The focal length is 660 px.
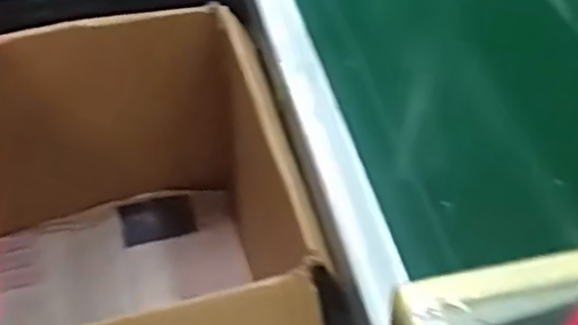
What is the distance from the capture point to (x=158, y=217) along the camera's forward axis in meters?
1.029

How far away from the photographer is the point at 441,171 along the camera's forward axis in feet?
4.619

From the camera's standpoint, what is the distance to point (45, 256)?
1.014m

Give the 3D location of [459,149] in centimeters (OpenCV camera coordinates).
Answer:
(32.6, -2.9, 136.8)

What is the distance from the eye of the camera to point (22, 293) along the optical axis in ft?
3.077

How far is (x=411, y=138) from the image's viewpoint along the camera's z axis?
4.753 ft

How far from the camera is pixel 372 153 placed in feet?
2.354

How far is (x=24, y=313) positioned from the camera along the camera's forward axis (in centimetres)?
90.9

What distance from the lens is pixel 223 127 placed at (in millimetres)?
923

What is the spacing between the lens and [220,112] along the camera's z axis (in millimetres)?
915

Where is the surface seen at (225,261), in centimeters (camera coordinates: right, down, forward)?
(-9.6, 14.5, 98.7)
